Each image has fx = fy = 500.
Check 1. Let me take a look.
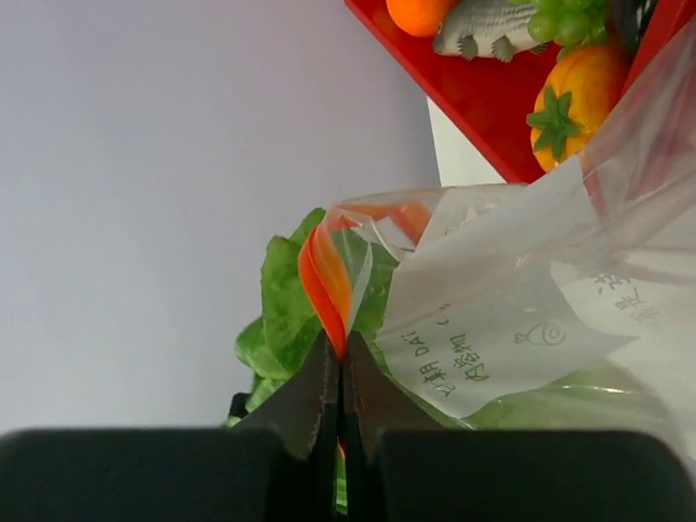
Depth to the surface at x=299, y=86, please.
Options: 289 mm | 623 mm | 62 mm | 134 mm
623 mm
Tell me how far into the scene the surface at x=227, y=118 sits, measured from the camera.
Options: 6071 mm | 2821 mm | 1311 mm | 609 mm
609 mm
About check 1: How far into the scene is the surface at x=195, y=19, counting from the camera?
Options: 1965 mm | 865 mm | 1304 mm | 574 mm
574 mm
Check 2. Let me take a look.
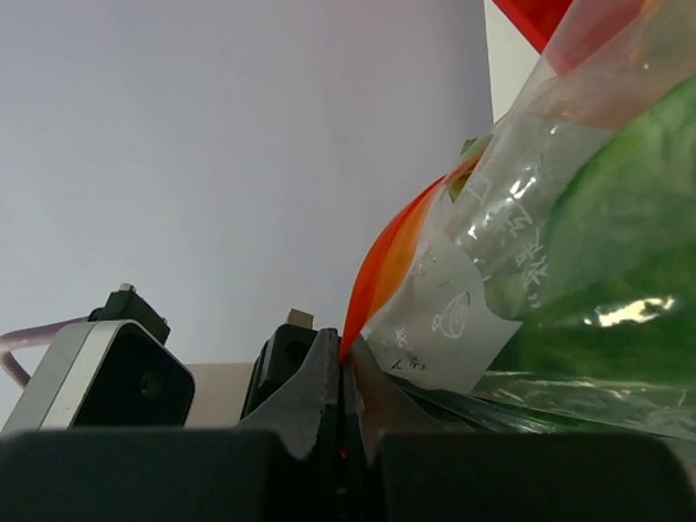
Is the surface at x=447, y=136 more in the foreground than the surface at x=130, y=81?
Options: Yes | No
No
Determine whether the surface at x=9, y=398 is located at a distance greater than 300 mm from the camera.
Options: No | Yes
Yes
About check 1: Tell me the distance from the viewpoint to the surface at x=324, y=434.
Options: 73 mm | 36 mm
73 mm
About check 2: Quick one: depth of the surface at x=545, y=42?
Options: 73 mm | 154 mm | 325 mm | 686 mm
325 mm
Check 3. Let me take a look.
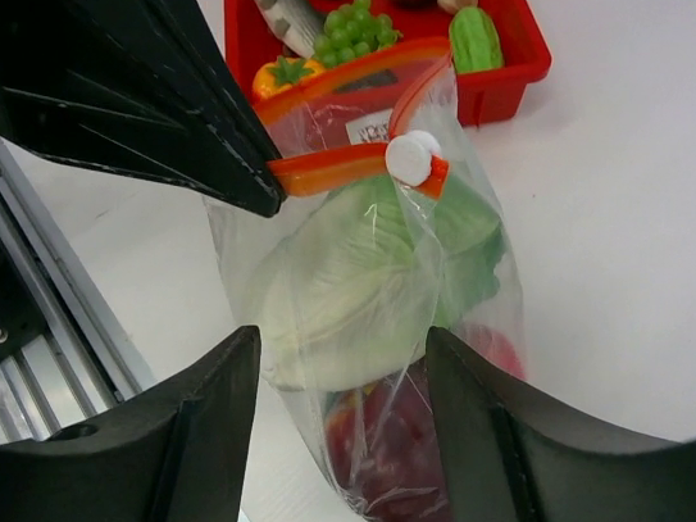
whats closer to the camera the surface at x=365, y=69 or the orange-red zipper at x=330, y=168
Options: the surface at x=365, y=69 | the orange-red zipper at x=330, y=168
the orange-red zipper at x=330, y=168
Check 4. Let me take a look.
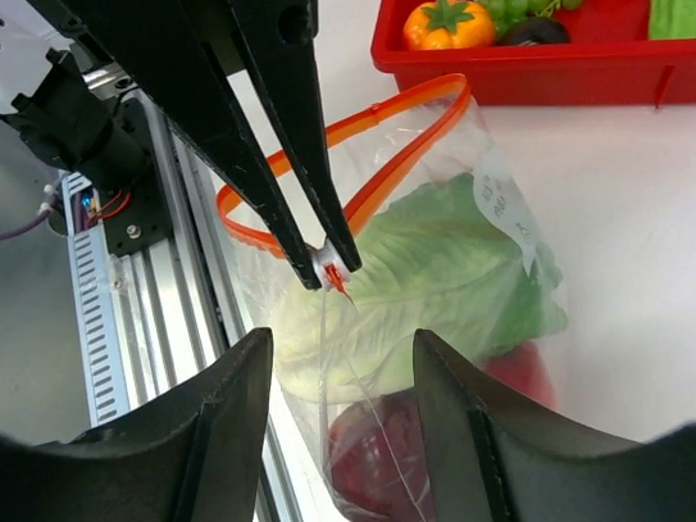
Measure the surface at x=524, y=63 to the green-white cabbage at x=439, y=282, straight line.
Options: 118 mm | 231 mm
231 mm
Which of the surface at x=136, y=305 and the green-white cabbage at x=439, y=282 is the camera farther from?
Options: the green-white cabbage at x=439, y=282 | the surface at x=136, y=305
the surface at x=136, y=305
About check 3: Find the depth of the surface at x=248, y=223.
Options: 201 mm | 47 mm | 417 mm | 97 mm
201 mm
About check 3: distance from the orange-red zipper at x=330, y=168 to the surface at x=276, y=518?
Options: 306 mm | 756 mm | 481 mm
306 mm
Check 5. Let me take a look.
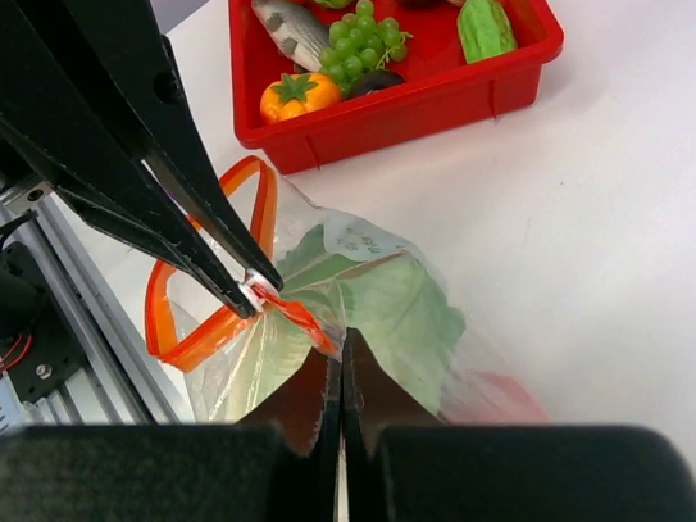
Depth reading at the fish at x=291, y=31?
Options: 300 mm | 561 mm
561 mm
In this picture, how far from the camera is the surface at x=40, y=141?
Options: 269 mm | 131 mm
131 mm
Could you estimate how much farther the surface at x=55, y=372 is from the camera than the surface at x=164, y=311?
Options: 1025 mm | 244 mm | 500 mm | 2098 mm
244 mm
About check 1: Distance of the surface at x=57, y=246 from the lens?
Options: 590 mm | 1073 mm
590 mm
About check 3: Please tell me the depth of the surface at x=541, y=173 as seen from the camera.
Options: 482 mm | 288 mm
482 mm
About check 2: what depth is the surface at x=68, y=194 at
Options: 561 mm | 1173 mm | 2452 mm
561 mm
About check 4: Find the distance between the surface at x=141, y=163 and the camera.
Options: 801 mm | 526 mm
526 mm
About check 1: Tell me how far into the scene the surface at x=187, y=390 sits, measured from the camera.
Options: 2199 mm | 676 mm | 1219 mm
676 mm
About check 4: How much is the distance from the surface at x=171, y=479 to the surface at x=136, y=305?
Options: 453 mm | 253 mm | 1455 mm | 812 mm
453 mm
